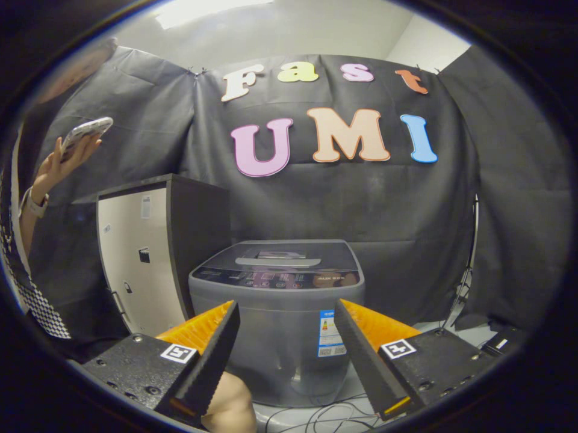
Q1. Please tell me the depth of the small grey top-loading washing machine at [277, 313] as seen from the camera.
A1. 27.5 cm.

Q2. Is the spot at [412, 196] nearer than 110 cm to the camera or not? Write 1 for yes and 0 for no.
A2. 1

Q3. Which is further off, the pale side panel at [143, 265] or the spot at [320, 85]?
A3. The spot at [320, 85].

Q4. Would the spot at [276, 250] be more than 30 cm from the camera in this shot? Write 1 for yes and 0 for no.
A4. 1

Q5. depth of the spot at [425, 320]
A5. 71.4 cm.

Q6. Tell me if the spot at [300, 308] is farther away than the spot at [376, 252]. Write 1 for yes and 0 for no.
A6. 0

